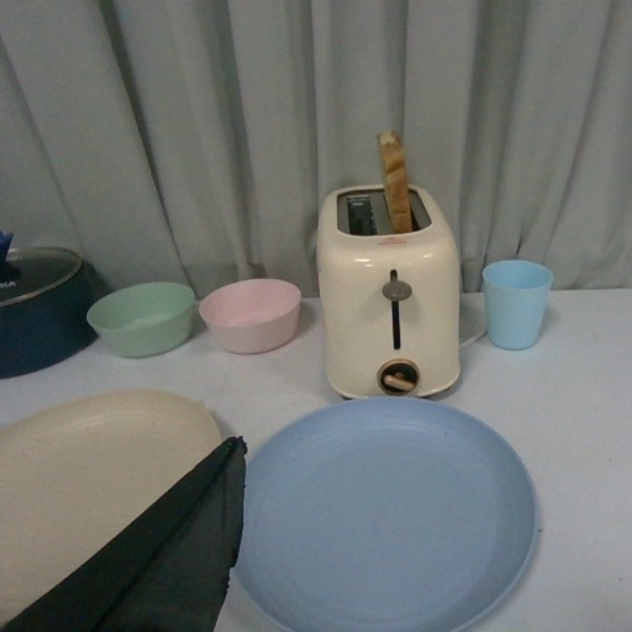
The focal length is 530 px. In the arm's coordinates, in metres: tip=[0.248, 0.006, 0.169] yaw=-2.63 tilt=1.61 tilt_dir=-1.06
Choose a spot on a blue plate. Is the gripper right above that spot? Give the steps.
Blue plate: pixel (383, 515)
Going straight down, the gripper lands: below the picture
Error right in the picture ≈ -0.025 m
Error up in the picture ≈ 0.208 m
Picture right, in the arm's axes = (cos(yaw), sin(yaw)) = (cos(-2.63), sin(-2.63)) = (-0.872, -0.490)
Picture up, in the arm's axes = (-sin(yaw), cos(yaw)) = (0.490, -0.872)
Move = error right × picture right + error up × picture up = -0.025 × (-0.872, -0.490) + 0.208 × (0.490, -0.872) = (0.124, -0.169) m
Target = tip + move = (0.248, 0.006) + (0.124, -0.169) = (0.372, -0.163) m
Distance to move = √(0.124² + (-0.169)²) = 0.210 m
Lined up (within 0.02 m)? 0.210 ≥ 0.02, so no
